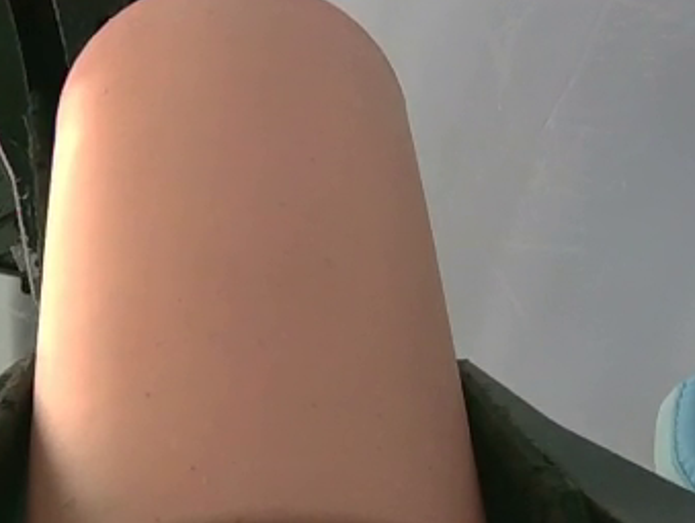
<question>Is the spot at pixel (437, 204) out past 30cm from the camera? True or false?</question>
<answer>true</answer>
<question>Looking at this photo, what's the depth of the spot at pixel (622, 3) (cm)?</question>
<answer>approximately 59.1cm</answer>
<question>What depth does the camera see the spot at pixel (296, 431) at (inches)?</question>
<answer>approximately 3.7in</answer>
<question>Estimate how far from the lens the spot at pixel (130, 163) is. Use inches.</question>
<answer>approximately 5.0in</answer>
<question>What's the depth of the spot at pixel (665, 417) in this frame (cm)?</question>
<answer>approximately 50.6cm</answer>
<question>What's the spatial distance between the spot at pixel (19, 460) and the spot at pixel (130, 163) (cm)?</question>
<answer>approximately 4.9cm</answer>
